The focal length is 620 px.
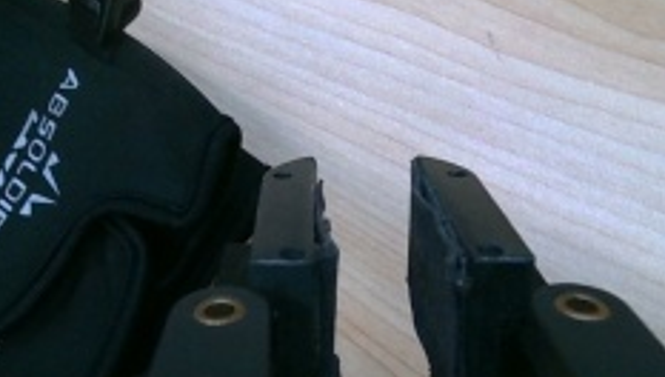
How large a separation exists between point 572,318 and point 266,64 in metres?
0.132

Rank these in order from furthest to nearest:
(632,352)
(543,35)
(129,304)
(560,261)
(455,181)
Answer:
1. (543,35)
2. (560,261)
3. (129,304)
4. (455,181)
5. (632,352)

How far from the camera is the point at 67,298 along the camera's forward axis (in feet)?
0.476

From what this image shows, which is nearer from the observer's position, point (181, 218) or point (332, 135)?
point (181, 218)

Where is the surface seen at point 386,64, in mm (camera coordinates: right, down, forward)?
(16, -36, 180)

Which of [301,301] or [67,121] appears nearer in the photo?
[301,301]

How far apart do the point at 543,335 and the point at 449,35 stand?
0.129 m

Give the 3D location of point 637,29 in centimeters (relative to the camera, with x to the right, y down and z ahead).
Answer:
(8.7, -4.5, 17.8)

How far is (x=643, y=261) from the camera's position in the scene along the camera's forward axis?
0.156 meters

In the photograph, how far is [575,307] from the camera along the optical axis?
0.073m

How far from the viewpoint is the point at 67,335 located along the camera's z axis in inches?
5.53

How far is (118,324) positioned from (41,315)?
0.025m

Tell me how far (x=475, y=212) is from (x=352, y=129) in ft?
0.299

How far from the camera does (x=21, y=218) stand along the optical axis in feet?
0.478

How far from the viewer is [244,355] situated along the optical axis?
0.063 metres

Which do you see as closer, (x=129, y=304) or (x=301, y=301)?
(x=301, y=301)

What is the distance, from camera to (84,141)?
146mm

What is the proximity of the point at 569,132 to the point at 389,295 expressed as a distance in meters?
0.066

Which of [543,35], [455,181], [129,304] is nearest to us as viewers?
[455,181]

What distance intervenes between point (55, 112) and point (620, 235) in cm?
14.4

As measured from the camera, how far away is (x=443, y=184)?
0.095m

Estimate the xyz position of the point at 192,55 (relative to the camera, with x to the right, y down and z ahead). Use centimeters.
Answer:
(-4.2, -4.0, 18.5)

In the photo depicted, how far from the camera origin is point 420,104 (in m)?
0.175
